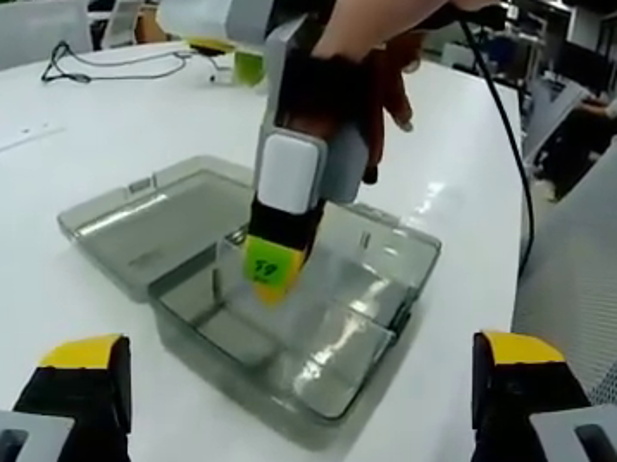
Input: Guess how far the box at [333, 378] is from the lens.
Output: roughly 20.3 cm
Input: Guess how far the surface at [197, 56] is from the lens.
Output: roughly 93.1 cm
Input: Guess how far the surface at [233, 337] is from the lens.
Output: roughly 21.6 cm
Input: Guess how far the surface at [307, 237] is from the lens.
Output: roughly 15.7 cm
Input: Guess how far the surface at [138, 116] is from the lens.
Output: roughly 48.9 cm
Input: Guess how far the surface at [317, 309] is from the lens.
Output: roughly 24.8 cm
